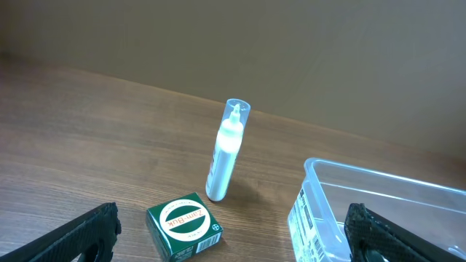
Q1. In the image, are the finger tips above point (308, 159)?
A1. No.

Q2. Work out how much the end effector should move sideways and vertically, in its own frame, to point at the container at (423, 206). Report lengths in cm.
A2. It's 25.5 cm right and 15.7 cm down in the gripper's frame.

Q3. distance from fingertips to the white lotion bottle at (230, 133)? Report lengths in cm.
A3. 19.4 cm from the fingertips.

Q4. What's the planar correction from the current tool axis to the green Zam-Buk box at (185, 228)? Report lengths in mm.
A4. It's 52 mm left and 134 mm down.

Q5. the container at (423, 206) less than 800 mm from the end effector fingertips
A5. Yes.

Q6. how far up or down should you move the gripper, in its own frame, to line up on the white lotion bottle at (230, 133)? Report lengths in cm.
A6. Move the gripper 5.6 cm down.

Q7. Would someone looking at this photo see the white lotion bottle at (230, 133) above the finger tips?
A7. Yes.

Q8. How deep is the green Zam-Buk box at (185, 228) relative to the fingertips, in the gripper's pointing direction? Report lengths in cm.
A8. 11.1 cm in the pointing direction.

